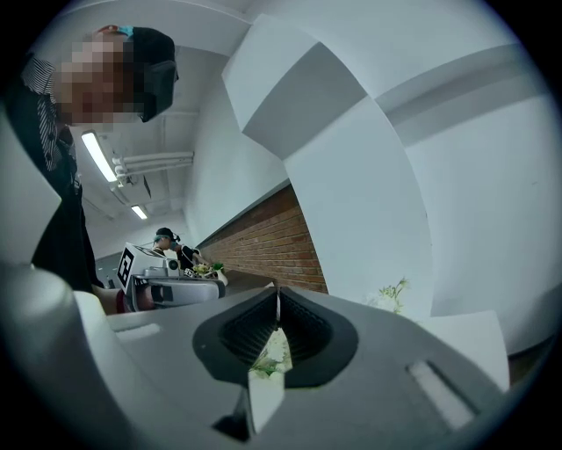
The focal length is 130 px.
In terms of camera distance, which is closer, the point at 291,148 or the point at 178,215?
the point at 291,148

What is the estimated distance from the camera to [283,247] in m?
0.986

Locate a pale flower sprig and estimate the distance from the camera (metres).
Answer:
[394,293], 0.324 metres

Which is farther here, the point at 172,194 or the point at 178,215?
the point at 178,215

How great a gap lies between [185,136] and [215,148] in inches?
47.31

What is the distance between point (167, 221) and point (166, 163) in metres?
3.335

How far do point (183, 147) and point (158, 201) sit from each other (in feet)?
7.433

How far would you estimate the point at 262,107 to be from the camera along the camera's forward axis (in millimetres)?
348

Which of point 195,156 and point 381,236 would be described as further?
point 195,156

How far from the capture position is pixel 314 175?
1.488ft

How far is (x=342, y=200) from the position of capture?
15.85 inches

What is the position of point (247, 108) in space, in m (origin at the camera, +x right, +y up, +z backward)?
(-0.118, 0.428, -0.393)

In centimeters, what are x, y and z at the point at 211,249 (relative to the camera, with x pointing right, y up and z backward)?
(-151.1, -56.3, -274.2)

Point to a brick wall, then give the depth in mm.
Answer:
[271,246], 1084 mm

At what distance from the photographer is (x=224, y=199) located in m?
1.208

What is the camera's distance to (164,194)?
2.871 meters

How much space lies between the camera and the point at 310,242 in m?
0.790

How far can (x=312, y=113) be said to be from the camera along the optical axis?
33.9cm

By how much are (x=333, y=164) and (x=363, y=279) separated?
0.412m
